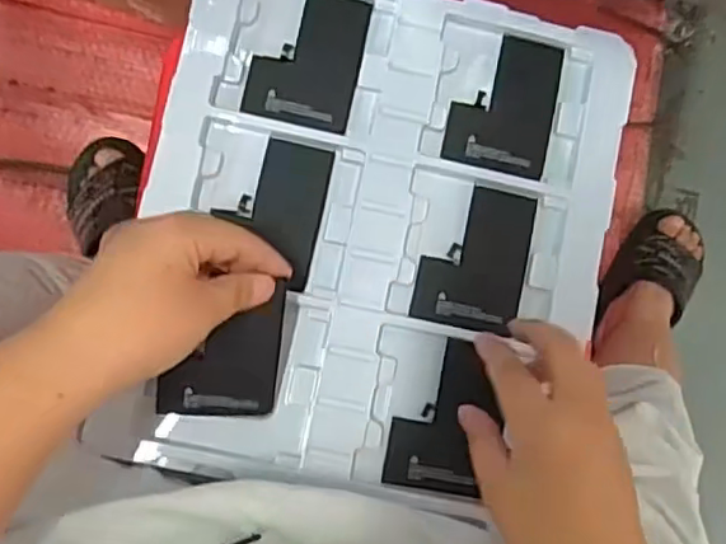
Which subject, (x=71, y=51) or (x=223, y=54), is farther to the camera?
(x=71, y=51)

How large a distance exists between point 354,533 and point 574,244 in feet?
0.71

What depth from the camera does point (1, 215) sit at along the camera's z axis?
3.038 ft

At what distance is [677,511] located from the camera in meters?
0.53

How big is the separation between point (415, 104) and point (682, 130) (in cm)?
71.3

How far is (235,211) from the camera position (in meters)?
0.46

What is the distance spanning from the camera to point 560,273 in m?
0.46

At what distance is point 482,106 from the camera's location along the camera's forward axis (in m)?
0.48

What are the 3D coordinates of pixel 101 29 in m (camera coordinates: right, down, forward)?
(-0.324, -0.300, 0.936)

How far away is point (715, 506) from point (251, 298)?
0.83 metres

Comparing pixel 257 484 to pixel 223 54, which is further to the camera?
pixel 223 54

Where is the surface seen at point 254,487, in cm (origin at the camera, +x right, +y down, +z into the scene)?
(-5.5, 10.9, 38.2)

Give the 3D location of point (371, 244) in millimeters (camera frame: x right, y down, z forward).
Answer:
(5, -17, 457)

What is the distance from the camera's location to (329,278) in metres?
0.46

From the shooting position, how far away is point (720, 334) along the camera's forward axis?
101.9 centimetres

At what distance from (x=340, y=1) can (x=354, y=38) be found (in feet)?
0.09

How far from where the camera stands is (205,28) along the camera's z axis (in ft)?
1.50

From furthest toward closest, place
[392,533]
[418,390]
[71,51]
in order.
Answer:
[71,51] > [418,390] > [392,533]

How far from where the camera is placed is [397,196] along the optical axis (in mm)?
462

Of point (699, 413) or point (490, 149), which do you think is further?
point (699, 413)

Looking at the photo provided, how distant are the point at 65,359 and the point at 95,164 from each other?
0.50m

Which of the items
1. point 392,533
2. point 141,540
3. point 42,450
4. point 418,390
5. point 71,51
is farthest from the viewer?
point 71,51

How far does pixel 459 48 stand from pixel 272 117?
0.13m
